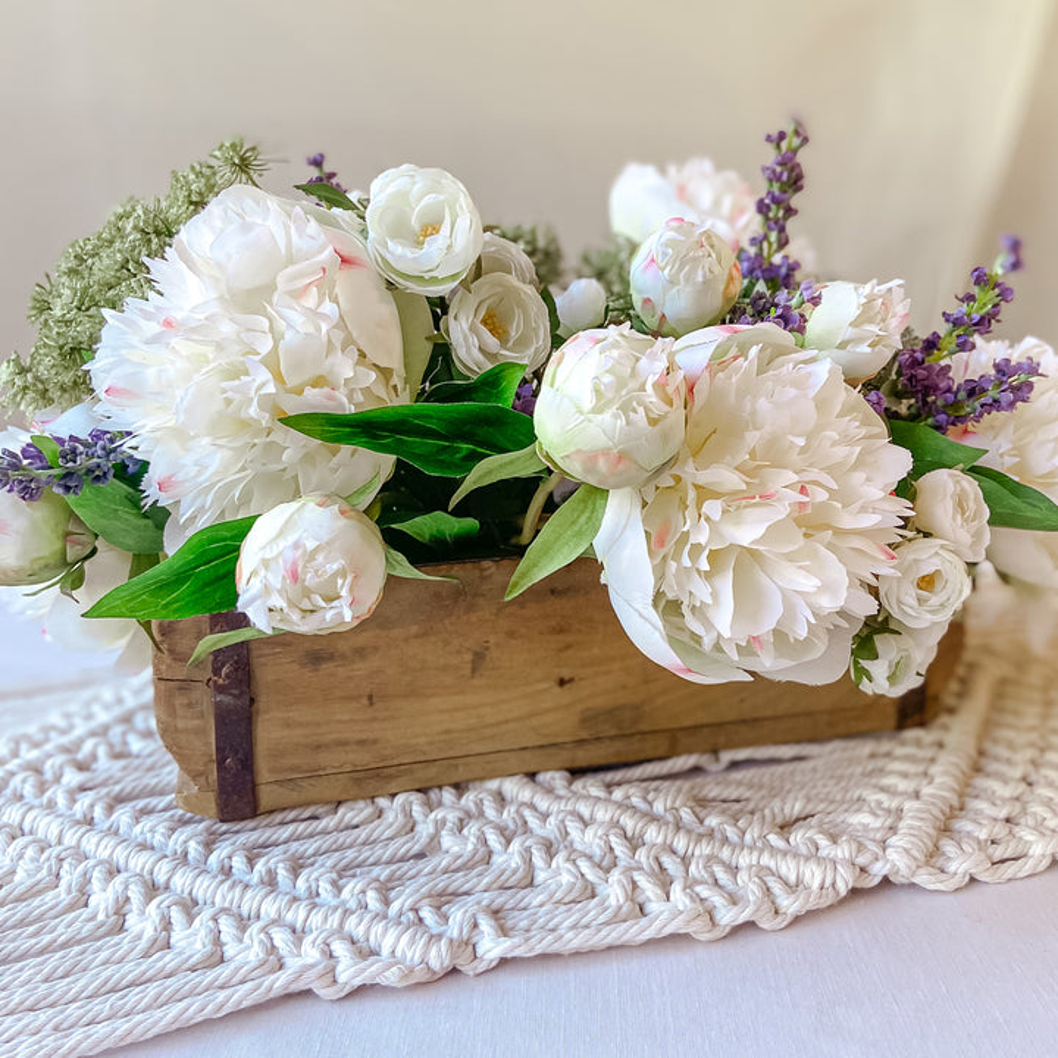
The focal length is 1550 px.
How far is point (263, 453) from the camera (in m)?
0.524
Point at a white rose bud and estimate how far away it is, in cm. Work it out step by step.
Position in the image: (612, 407)
Endpoints: (589, 484), (632, 331)
Apparent size = √((632 − 589)² + (484 − 331)²) = 159 px
Physical size ≈ 5.0 cm
Distance from the camera = focal length × physical size / apparent size = 1550 × 5.0 / 159 = 48.7 cm
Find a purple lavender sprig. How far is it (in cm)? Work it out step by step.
Position in the image: (772, 241)
Endpoints: (770, 322), (783, 130)
Apparent size = √((783 − 770)² + (322 − 130)²) = 192 px
Physical size ≈ 8.1 cm
Distance from the camera = focal length × physical size / apparent size = 1550 × 8.1 / 192 = 65.4 cm
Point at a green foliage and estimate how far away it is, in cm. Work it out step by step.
Position in the image: (562, 538)
Endpoints: (507, 598), (604, 490)
Apparent size = √((604 − 507)² + (598 − 490)²) = 145 px
Physical size ≈ 4.9 cm
Distance from the camera = focal length × physical size / apparent size = 1550 × 4.9 / 145 = 52.4 cm
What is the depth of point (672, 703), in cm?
65.2
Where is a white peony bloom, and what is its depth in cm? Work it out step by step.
Position in the image: (252, 360)
Endpoints: (166, 548), (322, 210)
Apparent size = √((322 − 166)² + (548 − 210)²) = 372 px
Physical size ≈ 12.5 cm
Distance from the camera = focal length × physical size / apparent size = 1550 × 12.5 / 372 = 52.1 cm
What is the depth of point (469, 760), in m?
0.631
